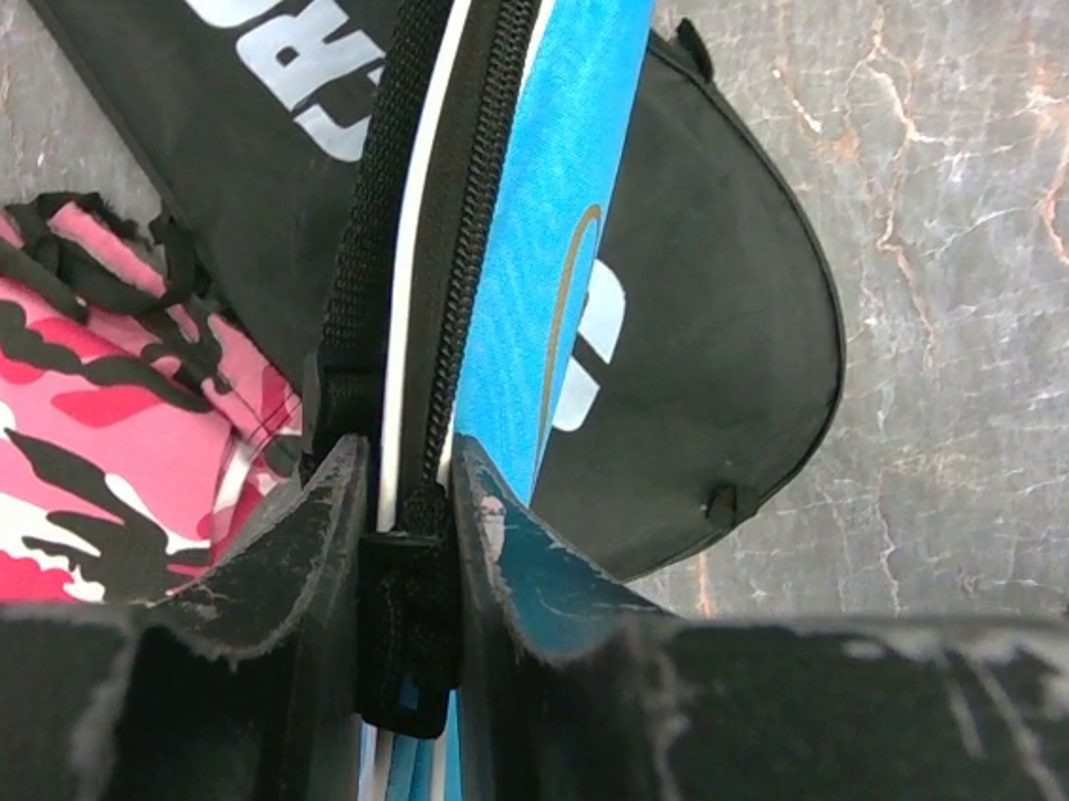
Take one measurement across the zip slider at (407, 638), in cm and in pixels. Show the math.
Physical span ≈ 3.3 cm
Edges: (406, 733), (411, 493)
Apparent span = √((411 − 406)² + (733 − 493)²) = 240 px
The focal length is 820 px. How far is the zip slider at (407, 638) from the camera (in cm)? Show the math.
Depth = focal length × physical span ÷ apparent span = 820 × 3.3 ÷ 240 = 11.3 cm
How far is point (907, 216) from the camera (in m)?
0.355
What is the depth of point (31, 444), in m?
0.378
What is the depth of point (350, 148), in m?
0.358
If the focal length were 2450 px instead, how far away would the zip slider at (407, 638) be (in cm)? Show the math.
Depth = focal length × physical span ÷ apparent span = 2450 × 3.3 ÷ 240 = 33.7 cm
